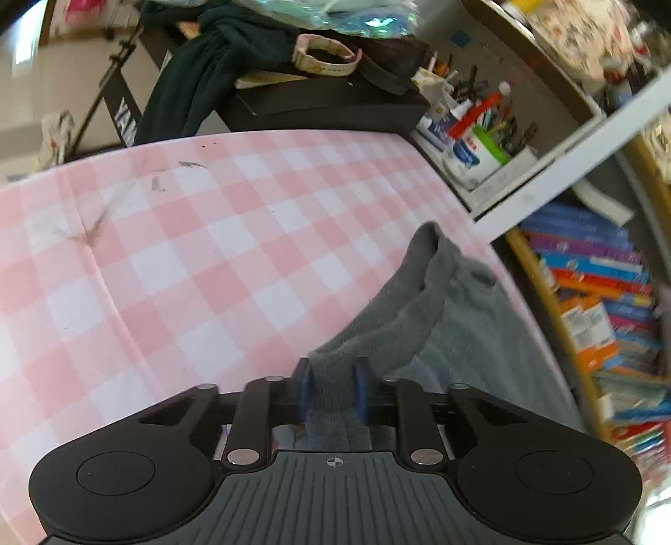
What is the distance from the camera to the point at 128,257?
0.447 ft

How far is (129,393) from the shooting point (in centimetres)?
11.0

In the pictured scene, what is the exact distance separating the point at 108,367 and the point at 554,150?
589mm

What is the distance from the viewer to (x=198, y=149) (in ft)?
0.64

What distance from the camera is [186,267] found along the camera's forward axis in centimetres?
15.5

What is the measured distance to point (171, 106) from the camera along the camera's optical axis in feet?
0.85

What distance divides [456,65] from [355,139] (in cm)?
40.4

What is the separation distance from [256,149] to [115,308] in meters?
0.17

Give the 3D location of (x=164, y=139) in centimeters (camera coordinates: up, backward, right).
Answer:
(16.8, -28.4, -19.2)

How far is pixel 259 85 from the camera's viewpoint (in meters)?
0.26

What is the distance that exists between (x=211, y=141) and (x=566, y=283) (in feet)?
1.89

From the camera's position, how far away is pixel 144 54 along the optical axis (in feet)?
2.25

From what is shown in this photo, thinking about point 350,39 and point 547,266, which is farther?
point 547,266

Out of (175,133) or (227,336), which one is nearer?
(227,336)

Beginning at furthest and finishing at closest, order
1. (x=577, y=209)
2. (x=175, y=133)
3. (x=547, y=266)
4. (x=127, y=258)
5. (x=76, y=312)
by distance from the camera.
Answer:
(x=547, y=266), (x=577, y=209), (x=175, y=133), (x=127, y=258), (x=76, y=312)

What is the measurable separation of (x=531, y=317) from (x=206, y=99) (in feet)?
1.76

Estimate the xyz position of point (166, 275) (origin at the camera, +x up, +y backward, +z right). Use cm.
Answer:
(0.7, -14.6, -8.7)

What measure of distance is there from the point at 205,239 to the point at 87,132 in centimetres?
117.7

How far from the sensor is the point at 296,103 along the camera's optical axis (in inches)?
10.73

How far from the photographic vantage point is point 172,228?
0.521 ft

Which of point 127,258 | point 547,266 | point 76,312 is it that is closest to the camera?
point 76,312

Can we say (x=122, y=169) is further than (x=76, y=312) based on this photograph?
Yes

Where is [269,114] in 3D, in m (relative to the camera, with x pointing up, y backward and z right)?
(0.162, -0.254, -0.062)
